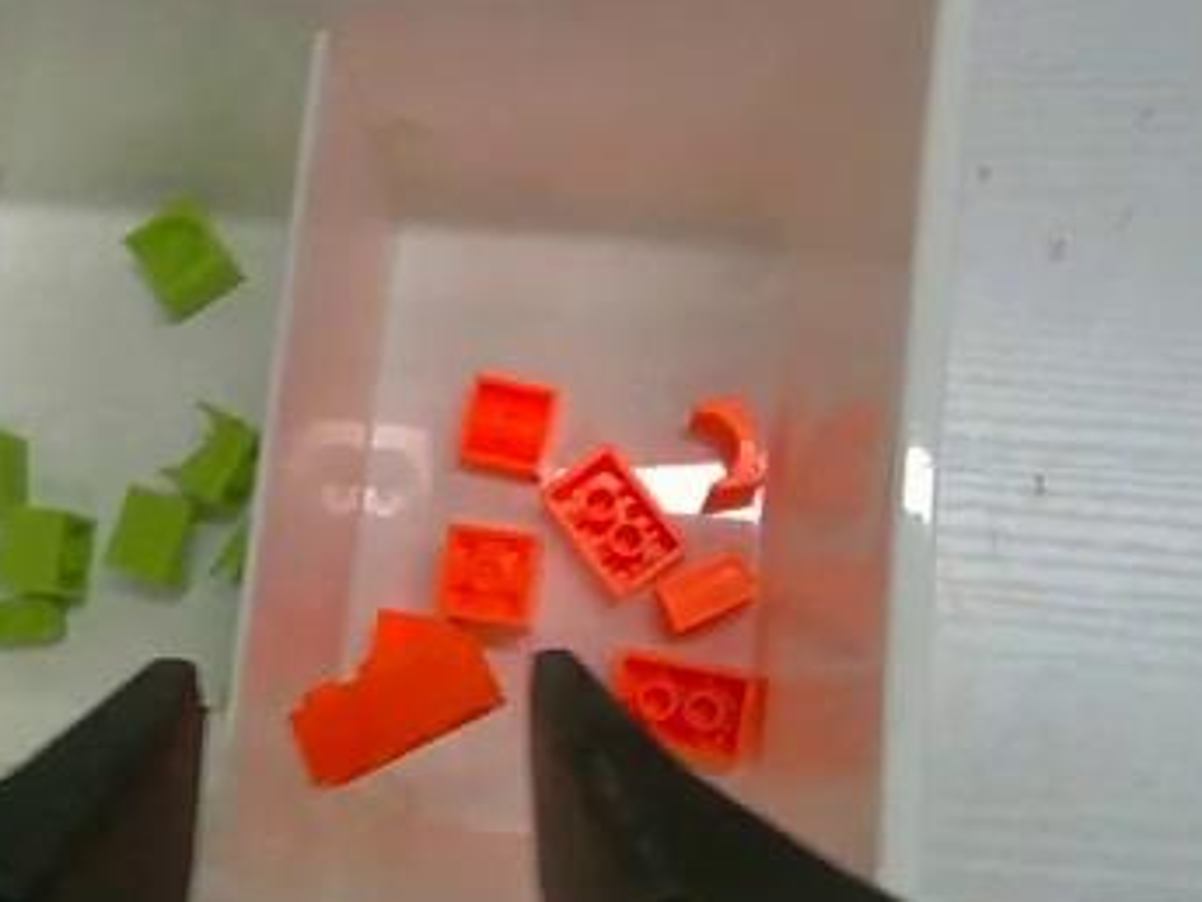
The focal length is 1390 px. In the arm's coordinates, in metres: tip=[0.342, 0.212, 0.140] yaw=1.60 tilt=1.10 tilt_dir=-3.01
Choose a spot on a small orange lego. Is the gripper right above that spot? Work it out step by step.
Small orange lego: at (711, 585)
Going straight down, the gripper lands at: (501, 736)
Offset right in the picture ≈ 0.038 m
Offset up in the picture ≈ 0.024 m
Picture right, in the arm's axes = (cos(yaw), sin(yaw)) = (cos(1.60), sin(1.60)) = (-0.029, 1.000)
Picture up, in the arm's axes = (-sin(yaw), cos(yaw)) = (-1.000, -0.029)
Move = offset right × picture right + offset up × picture up = 0.038 × (-0.029, 1.000) + 0.024 × (-1.000, -0.029) = (-0.025, 0.037) m
New position = tip + move = (0.342, 0.212) + (-0.025, 0.037) = (0.317, 0.249) m
Length of the move = √((-0.025)² + 0.037²) = 0.045 m
Lined up (within 0.02 m)? 0.045 ≥ 0.02, so no
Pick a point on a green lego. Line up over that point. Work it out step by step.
Green lego: at (190, 270)
Going straight down, the gripper lands at: (501, 736)
Offset right in the picture ≈ -0.056 m
Offset up in the picture ≈ 0.088 m
Picture right, in the arm's axes = (cos(yaw), sin(yaw)) = (cos(1.60), sin(1.60)) = (-0.029, 1.000)
Picture up, in the arm's axes = (-sin(yaw), cos(yaw)) = (-1.000, -0.029)
Move = offset right × picture right + offset up × picture up = -0.056 × (-0.029, 1.000) + 0.088 × (-1.000, -0.029) = (-0.086, -0.059) m
New position = tip + move = (0.342, 0.212) + (-0.086, -0.059) = (0.256, 0.153) m
Length of the move = √((-0.086)² + (-0.059)²) = 0.104 m
Already lined up (within 0.02 m)? 0.104 ≥ 0.02, so no
